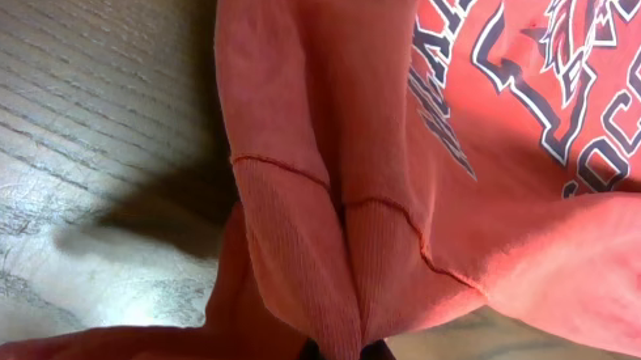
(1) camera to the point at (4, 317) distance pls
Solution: 0.188 m
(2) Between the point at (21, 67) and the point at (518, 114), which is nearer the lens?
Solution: the point at (21, 67)
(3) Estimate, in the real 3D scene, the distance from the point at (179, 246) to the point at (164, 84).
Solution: 0.075 m
